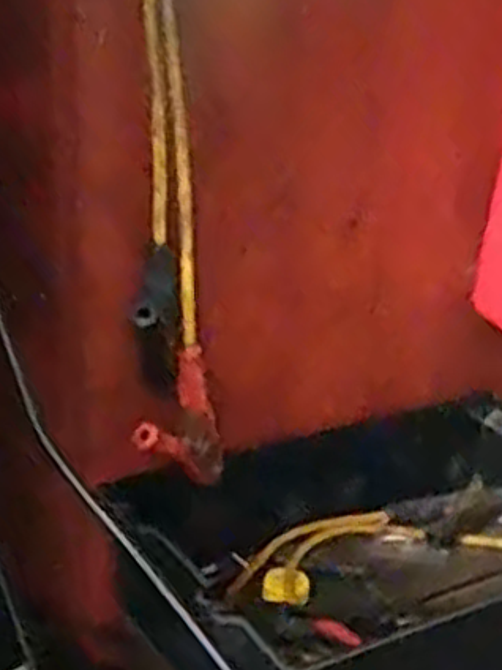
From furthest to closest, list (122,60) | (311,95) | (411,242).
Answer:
(411,242)
(311,95)
(122,60)

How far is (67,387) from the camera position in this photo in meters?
0.662

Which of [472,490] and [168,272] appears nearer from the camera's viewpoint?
[168,272]

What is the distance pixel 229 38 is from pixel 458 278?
28.2 cm

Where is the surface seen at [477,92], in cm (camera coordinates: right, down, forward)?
(14.8, -15.7, 71.5)

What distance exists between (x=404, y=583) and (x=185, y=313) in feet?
0.805

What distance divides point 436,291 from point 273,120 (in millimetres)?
217

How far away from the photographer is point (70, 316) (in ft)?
2.163

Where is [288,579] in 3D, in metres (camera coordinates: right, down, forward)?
(0.024, 0.159, 0.690)

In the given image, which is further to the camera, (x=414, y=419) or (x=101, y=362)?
(x=414, y=419)

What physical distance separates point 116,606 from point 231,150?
0.307 m

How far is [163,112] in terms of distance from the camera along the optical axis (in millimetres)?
582

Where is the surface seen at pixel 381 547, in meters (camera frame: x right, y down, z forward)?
(0.090, 0.147, 0.731)

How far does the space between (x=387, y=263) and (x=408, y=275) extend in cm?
2.5

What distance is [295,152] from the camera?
0.657m

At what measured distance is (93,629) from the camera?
720 mm

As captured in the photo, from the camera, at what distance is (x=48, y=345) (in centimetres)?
66.1

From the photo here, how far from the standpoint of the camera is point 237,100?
611 mm

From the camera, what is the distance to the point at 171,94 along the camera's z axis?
22.79 inches

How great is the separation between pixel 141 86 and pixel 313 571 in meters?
0.322

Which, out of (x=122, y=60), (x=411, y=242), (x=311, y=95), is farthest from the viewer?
(x=411, y=242)

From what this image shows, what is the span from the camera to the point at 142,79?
582 millimetres

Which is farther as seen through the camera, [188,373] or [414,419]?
[414,419]
